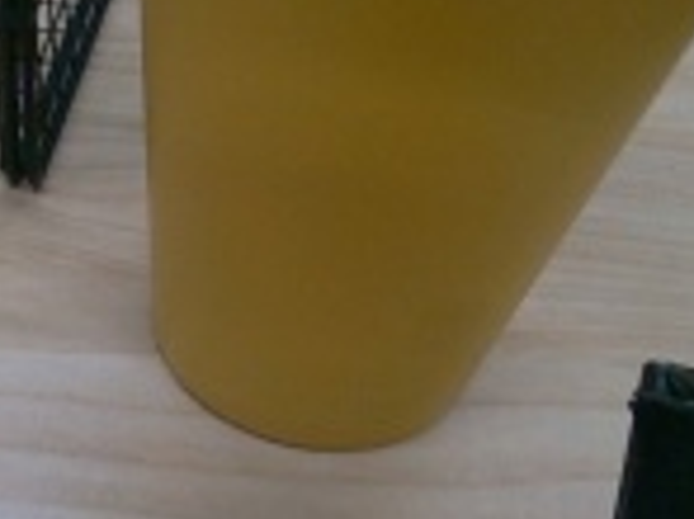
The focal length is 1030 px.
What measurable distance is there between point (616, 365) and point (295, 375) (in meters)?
0.072

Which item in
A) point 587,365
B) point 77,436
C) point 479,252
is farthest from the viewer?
point 587,365

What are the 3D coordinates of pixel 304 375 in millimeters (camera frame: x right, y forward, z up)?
(-7, 160, -18)

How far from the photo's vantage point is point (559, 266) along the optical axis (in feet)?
0.729

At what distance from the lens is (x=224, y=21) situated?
122 millimetres

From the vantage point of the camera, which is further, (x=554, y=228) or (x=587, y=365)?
(x=587, y=365)

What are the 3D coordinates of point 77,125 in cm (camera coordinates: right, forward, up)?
(-6.0, 22.7, 3.0)

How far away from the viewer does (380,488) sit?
173mm

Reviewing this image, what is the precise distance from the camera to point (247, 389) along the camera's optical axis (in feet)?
0.548

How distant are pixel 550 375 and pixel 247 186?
3.36 inches

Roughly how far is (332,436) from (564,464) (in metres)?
0.042

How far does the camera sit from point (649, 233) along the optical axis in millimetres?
236

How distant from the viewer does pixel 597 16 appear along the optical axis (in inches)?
4.55

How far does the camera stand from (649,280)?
8.82 inches

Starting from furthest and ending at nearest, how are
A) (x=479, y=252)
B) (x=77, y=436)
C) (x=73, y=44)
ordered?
(x=73, y=44), (x=77, y=436), (x=479, y=252)

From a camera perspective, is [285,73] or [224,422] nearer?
[285,73]

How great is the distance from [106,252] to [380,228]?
0.081 metres

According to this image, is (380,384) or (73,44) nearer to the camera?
(380,384)

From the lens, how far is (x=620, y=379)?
203 millimetres

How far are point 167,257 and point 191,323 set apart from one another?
0.038 ft

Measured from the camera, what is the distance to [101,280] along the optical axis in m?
0.194

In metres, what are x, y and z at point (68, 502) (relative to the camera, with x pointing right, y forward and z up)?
(-0.044, 0.157, -0.039)

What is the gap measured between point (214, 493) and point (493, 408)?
55 millimetres
